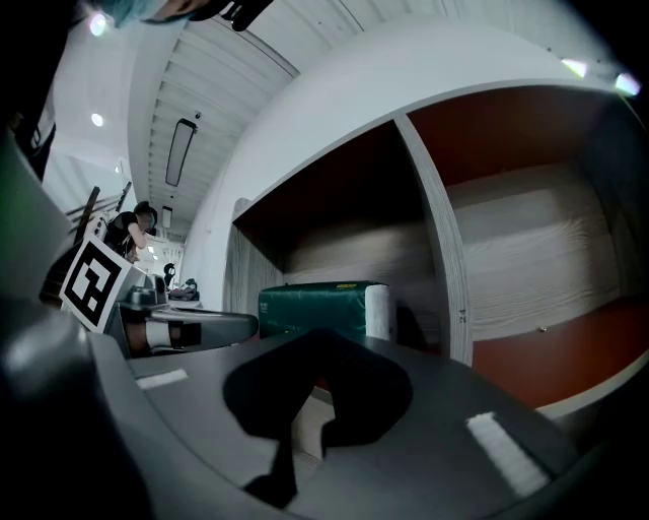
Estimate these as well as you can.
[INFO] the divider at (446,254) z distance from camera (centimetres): 6.5
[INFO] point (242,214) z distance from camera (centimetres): 24.5
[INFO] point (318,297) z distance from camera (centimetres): 13.5
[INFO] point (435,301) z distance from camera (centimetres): 16.3
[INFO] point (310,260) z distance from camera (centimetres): 30.5
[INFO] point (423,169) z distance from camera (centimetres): 7.8
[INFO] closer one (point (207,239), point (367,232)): point (367,232)
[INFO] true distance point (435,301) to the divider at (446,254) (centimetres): 13.8
